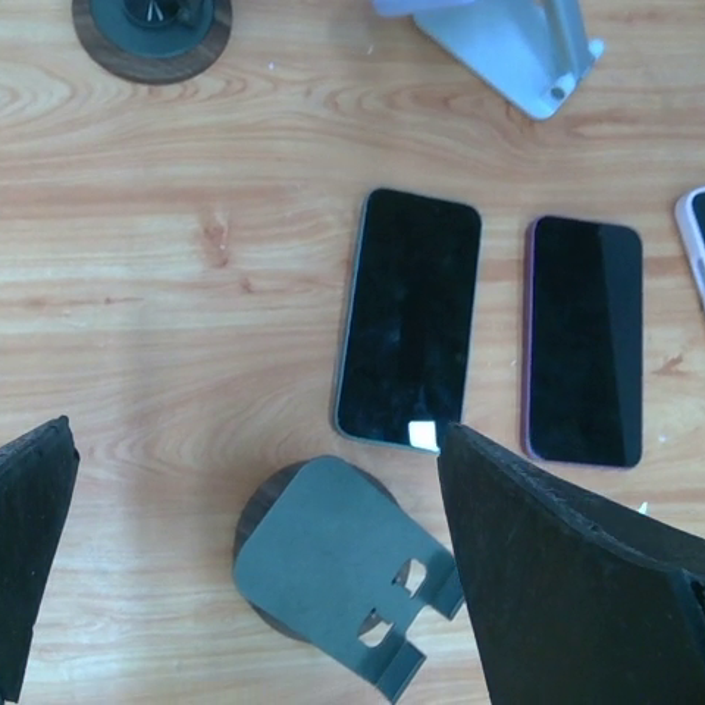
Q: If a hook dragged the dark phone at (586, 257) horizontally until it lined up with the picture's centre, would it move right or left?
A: Left
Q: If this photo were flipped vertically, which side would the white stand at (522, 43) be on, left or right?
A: Right
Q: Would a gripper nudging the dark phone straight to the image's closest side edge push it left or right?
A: Right
